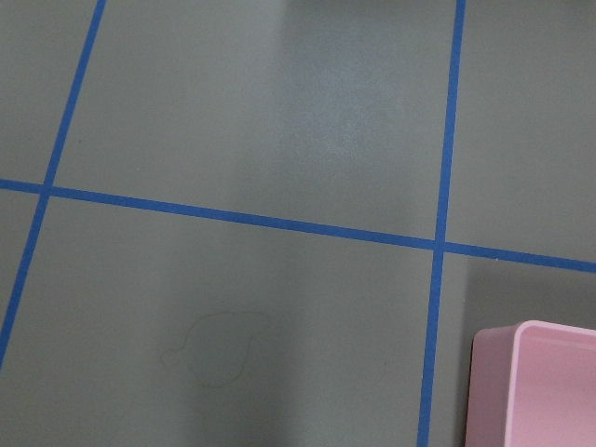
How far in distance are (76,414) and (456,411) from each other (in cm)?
35.0

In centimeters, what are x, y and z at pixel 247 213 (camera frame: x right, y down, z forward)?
(-5.2, -0.8, 43.4)

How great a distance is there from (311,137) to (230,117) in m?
0.09

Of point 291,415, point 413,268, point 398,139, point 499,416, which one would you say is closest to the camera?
point 499,416

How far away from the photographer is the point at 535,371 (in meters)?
0.40

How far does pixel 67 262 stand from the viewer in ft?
1.40

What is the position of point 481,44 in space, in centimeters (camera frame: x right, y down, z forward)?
(19.9, -19.4, 46.8)

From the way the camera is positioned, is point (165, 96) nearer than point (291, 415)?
No

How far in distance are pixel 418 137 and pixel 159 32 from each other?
1.006 ft

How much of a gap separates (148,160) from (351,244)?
227mm

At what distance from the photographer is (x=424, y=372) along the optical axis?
1.313 feet

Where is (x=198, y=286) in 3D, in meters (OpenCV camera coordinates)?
(-0.098, 0.063, 0.420)

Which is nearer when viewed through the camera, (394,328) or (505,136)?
(394,328)

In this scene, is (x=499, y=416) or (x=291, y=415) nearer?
(x=499, y=416)

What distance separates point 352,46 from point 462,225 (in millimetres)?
226

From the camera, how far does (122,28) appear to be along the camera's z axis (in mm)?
481

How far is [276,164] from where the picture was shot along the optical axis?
0.45m

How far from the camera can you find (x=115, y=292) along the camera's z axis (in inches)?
16.56

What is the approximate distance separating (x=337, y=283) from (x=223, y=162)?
170 mm

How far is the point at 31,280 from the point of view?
0.42 metres

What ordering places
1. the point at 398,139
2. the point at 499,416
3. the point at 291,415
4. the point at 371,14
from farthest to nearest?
1. the point at 371,14
2. the point at 398,139
3. the point at 291,415
4. the point at 499,416

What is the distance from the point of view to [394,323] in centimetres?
41.0

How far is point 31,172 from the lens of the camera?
44.8cm
